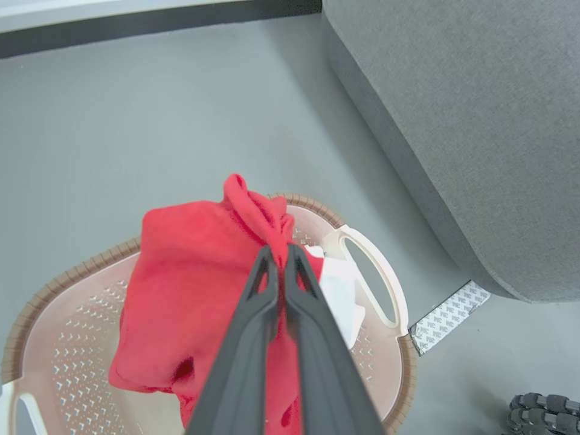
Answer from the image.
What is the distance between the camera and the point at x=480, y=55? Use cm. 29.7
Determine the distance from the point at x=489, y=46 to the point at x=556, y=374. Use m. 0.525
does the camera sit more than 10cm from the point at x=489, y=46 Yep
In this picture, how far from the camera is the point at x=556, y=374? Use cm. 47.3
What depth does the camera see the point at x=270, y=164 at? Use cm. 48.6
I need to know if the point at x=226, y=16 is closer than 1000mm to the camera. Yep
